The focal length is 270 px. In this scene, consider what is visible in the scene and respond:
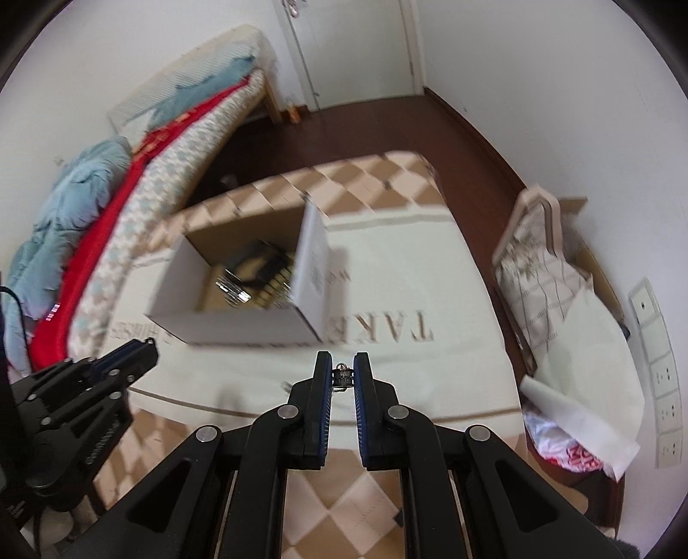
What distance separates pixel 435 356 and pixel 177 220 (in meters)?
0.506

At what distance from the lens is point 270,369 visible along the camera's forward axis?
0.796 ft

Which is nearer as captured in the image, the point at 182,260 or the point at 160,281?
the point at 160,281

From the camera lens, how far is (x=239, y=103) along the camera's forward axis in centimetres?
102.8

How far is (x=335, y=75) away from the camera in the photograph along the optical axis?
4.936 feet

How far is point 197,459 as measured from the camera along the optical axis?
50 millimetres

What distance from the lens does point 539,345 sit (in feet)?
1.424

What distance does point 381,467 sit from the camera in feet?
0.204

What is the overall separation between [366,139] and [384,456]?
1.535m

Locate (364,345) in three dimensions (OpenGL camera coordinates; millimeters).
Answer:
(20, -48, -236)

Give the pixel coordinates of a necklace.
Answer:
(342,376)

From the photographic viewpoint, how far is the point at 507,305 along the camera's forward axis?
55.1cm

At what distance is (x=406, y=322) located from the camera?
239mm

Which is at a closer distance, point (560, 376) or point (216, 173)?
point (560, 376)

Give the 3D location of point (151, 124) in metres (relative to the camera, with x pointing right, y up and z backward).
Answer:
(-1.431, 1.267, -1.296)

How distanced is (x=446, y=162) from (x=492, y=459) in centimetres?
128.8

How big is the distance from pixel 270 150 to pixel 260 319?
5.362 ft
